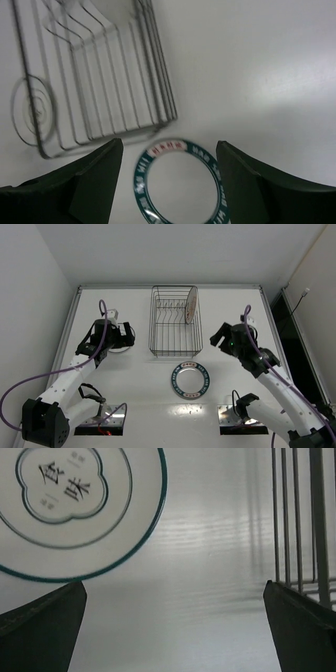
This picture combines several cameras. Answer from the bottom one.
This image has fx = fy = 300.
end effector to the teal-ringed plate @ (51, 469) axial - 139 mm
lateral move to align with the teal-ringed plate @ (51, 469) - left by 109 mm
